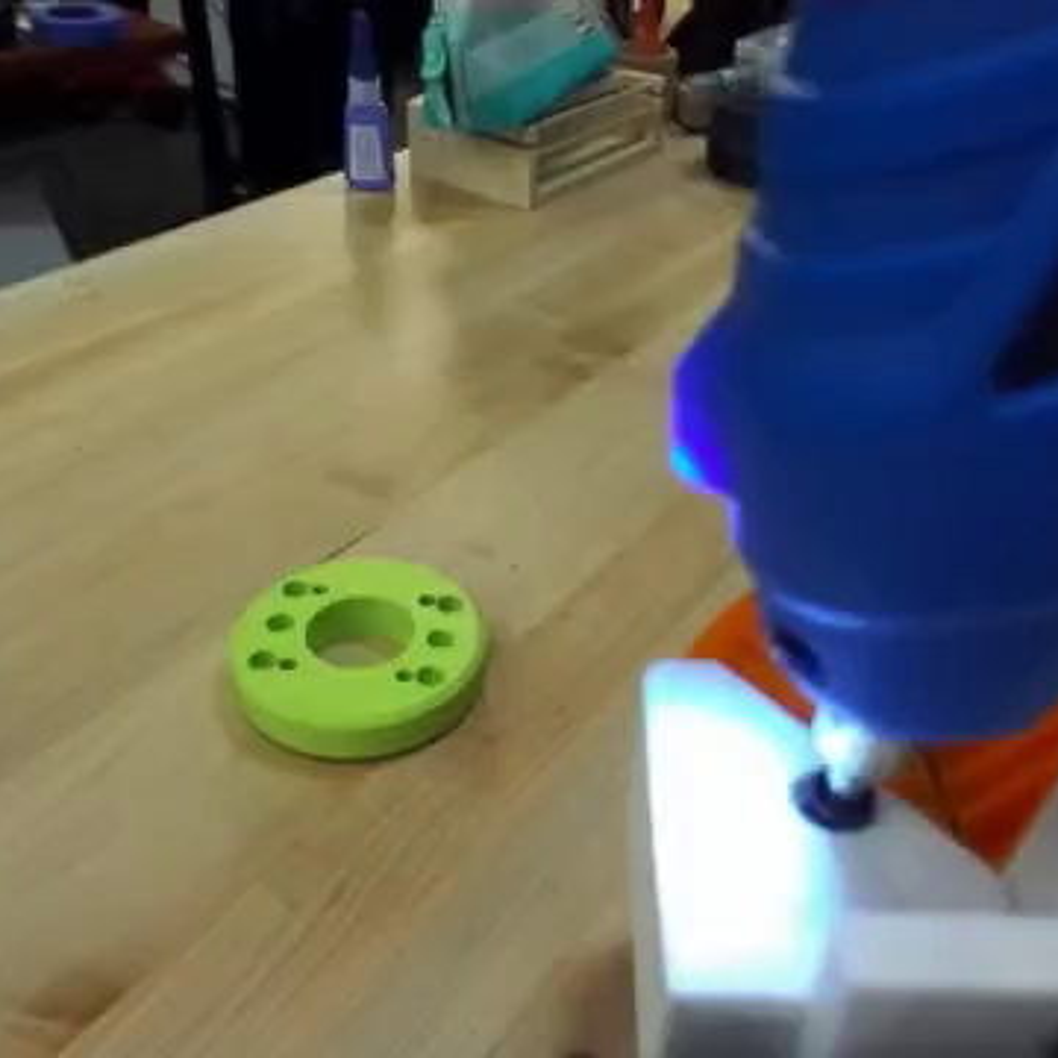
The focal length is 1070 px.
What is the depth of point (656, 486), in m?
0.505
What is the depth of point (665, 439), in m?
0.538
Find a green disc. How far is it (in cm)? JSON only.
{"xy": [360, 636], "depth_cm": 40.4}
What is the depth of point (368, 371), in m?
0.572
